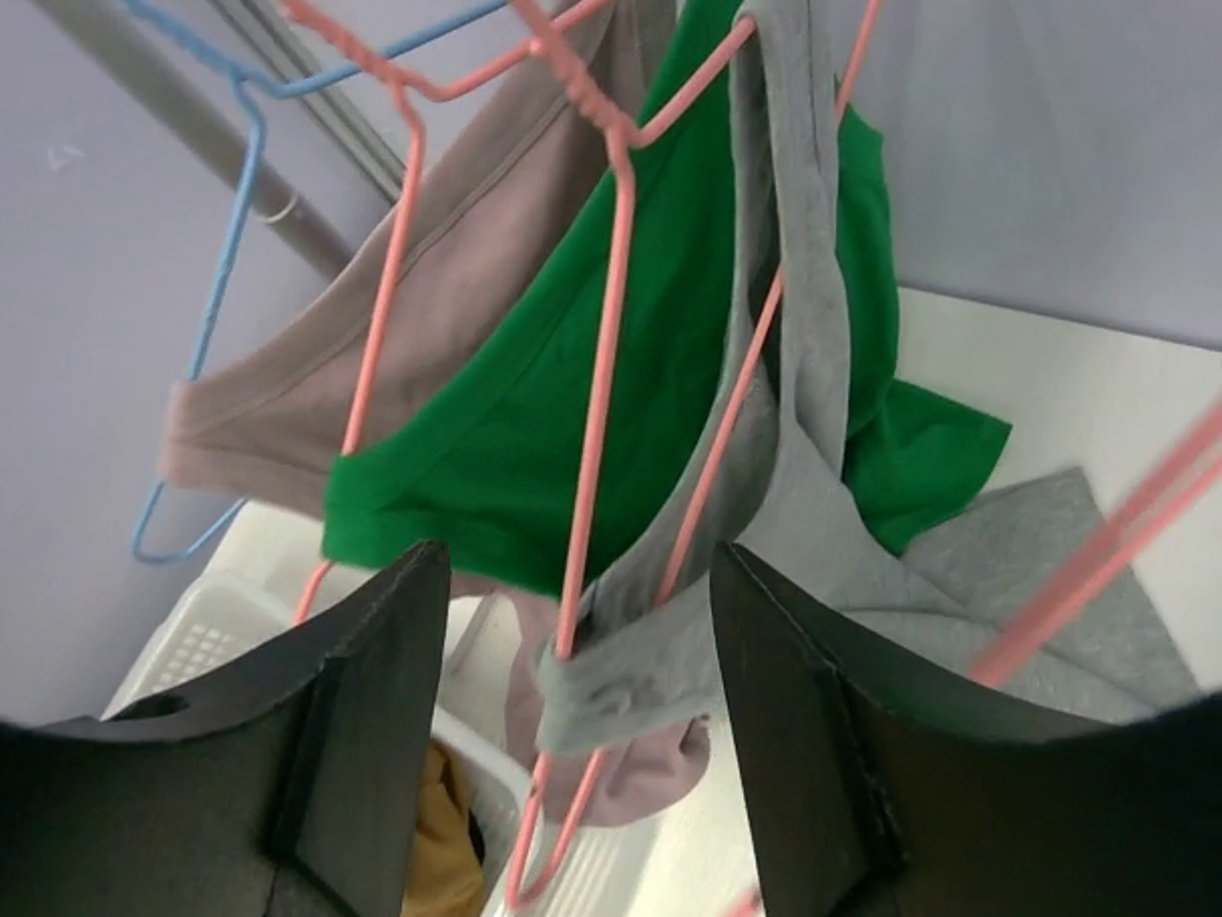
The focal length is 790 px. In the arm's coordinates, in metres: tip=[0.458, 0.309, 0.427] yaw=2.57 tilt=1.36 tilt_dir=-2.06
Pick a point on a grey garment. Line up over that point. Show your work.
Grey garment: at (640, 674)
Spot straight below the gripper: (822, 766)
Offset right in the image ≈ -0.022 m
Offset up in the image ≈ 0.001 m
Image right, in the arm's axes = (cos(yaw), sin(yaw)) = (cos(2.57), sin(2.57)) = (-0.841, 0.541)
Image up, in the arm's axes = (-sin(yaw), cos(yaw)) = (-0.541, -0.841)
Move = offset right * image right + offset up * image up = -0.022 * (-0.841, 0.541) + 0.001 * (-0.541, -0.841) = (0.018, -0.013) m
New position = tip + move = (0.458, 0.309) + (0.018, -0.013) = (0.476, 0.296) m
Length of the move = sqrt(0.018^2 + (-0.013)^2) = 0.022 m
Lined up before the move (within 0.02 m)? 0.022 >= 0.02, so no
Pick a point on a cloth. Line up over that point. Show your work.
Cloth: at (254, 429)
Spot straight below the gripper: (822, 766)
Offset right in the image ≈ -0.177 m
Offset up in the image ≈ 0.109 m
Image right, in the arm's axes = (cos(yaw), sin(yaw)) = (cos(2.57), sin(2.57)) = (-0.841, 0.541)
Image up, in the arm's axes = (-sin(yaw), cos(yaw)) = (-0.541, -0.841)
Move = offset right * image right + offset up * image up = -0.177 * (-0.841, 0.541) + 0.109 * (-0.541, -0.841) = (0.090, -0.187) m
New position = tip + move = (0.458, 0.309) + (0.090, -0.187) = (0.548, 0.122) m
Length of the move = sqrt(0.090^2 + (-0.187)^2) = 0.208 m
Lined up before the move (within 0.02 m)? 0.208 >= 0.02, so no
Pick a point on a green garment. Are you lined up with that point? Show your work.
Green garment: at (479, 473)
Spot straight below the gripper: (822, 766)
Offset right in the image ≈ -0.081 m
Offset up in the image ≈ 0.079 m
Image right, in the arm's axes = (cos(yaw), sin(yaw)) = (cos(2.57), sin(2.57)) = (-0.841, 0.541)
Image up, in the arm's axes = (-sin(yaw), cos(yaw)) = (-0.541, -0.841)
Move = offset right * image right + offset up * image up = -0.081 * (-0.841, 0.541) + 0.079 * (-0.541, -0.841) = (0.025, -0.110) m
New position = tip + move = (0.458, 0.309) + (0.025, -0.110) = (0.483, 0.199) m
Length of the move = sqrt(0.025^2 + (-0.110)^2) = 0.113 m
Lined up (within 0.02 m)? 0.113 >= 0.02, so no
